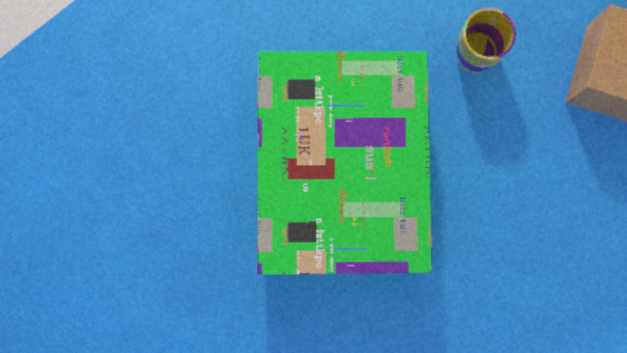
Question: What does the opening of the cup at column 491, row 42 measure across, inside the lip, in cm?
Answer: 5 cm

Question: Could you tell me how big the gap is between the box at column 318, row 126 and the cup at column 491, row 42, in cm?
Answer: 5 cm

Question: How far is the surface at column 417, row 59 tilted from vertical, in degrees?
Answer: 89 deg

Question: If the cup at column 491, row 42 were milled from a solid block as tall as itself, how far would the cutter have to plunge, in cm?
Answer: 6 cm

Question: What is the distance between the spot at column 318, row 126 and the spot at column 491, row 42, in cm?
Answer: 25 cm

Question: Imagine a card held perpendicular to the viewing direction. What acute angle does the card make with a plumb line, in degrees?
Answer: 82 deg

